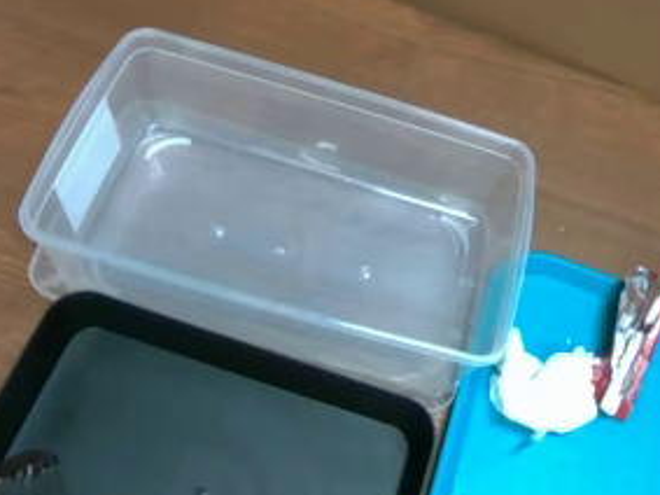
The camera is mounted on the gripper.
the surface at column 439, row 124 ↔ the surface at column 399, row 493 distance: 26 cm
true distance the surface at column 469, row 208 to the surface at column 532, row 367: 14 cm
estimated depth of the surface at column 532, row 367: 56 cm
